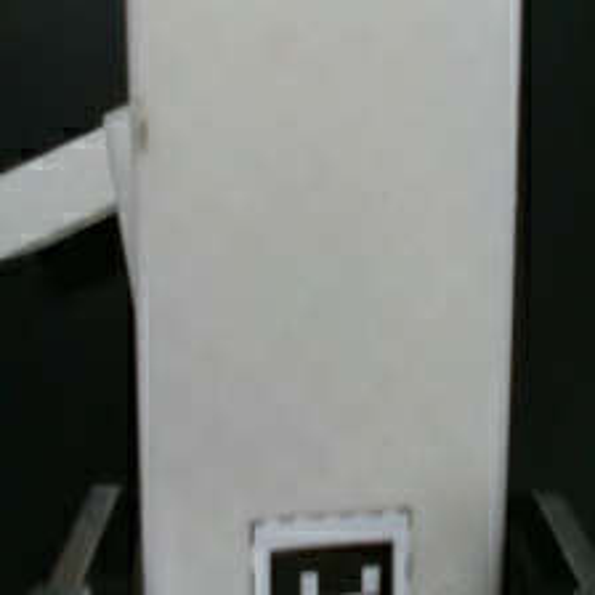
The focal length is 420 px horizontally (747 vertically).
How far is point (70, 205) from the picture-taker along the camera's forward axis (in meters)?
0.192

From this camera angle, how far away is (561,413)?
0.241 meters

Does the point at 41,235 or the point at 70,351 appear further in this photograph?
the point at 70,351

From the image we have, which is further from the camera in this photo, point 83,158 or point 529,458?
point 529,458

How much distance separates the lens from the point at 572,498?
0.801 ft

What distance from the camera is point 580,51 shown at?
22.7cm

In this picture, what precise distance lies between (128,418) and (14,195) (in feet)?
0.273

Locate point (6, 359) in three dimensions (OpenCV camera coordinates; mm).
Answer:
(-159, 20, 226)

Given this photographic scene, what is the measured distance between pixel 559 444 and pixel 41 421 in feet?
0.953

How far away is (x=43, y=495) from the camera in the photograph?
0.762 feet

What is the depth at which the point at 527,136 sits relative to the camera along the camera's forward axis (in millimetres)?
231

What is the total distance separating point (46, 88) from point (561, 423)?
0.299m

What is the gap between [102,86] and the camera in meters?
0.218

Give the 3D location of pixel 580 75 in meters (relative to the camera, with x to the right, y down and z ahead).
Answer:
(0.151, -0.066, 0.228)

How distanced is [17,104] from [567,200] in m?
0.295

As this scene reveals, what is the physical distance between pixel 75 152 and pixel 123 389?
0.250 ft

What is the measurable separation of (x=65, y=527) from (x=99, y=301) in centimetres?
7.5

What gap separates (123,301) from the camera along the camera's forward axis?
22.6cm

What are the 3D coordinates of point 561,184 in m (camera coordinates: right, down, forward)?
(0.143, -0.034, 0.232)

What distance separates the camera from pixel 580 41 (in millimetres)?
227
